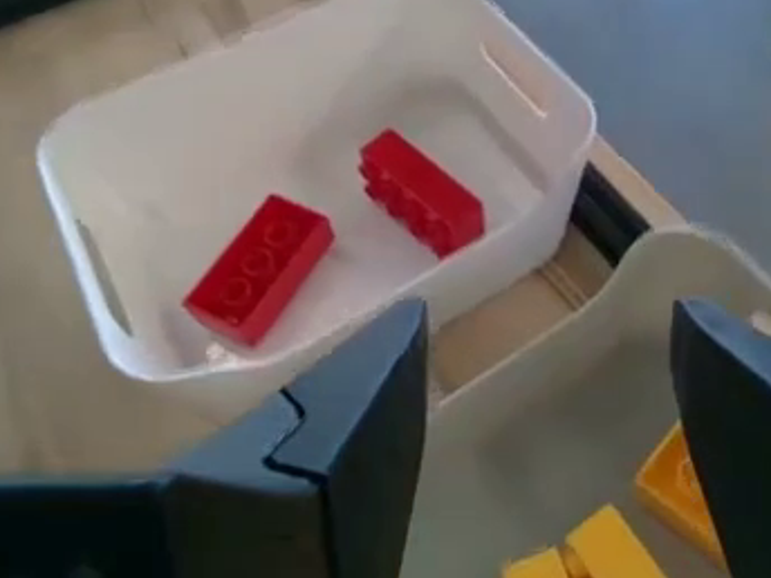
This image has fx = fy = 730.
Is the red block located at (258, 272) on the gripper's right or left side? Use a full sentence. From the hand's current position, the red block located at (258, 272) is to the left.
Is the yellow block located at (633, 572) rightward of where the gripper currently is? Yes
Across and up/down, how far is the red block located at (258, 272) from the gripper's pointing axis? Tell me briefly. It's 11.0 cm left and 8.2 cm down.
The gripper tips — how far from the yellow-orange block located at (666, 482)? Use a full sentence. From the fingertips, the distance to the yellow-orange block located at (666, 482) comes to 18.2 cm.
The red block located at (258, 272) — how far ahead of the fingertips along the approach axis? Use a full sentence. The along-axis distance from the fingertips to the red block located at (258, 272) works out to 18.7 cm.
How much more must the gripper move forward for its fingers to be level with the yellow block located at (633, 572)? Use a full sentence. Along where the gripper points, the separation between its tips and the yellow block located at (633, 572) is 8.0 cm.
